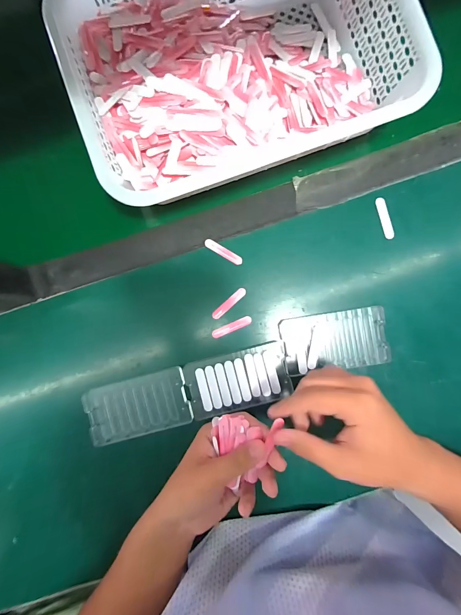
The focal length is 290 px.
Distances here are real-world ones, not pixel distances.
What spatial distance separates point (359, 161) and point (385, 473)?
13.55 inches

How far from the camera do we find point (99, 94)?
0.329 meters

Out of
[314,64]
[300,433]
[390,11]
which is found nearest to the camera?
[300,433]

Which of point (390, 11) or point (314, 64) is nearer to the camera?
point (390, 11)

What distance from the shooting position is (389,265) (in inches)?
14.18

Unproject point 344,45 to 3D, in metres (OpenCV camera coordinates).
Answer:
(0.145, -0.331, 0.367)

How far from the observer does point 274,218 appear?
0.363 meters

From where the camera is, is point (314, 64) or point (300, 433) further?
point (314, 64)

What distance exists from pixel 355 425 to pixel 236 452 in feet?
0.367

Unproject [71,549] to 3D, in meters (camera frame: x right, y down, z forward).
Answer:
(-0.201, 0.306, 0.366)

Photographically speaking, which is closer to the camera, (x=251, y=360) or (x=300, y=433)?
(x=300, y=433)

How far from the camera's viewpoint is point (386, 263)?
360 mm

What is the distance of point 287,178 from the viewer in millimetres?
363

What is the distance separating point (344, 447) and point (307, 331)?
0.449ft

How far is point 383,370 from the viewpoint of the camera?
0.351 meters

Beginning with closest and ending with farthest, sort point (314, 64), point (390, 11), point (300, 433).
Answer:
point (300, 433) → point (390, 11) → point (314, 64)

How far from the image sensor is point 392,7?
1.003 ft

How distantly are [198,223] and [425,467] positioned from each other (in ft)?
1.116

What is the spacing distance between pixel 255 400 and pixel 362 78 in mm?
416

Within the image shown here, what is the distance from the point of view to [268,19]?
0.377m

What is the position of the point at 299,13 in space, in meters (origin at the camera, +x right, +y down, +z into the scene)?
(0.090, -0.382, 0.376)

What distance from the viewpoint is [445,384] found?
1.180ft

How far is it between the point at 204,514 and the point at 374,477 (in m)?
0.165
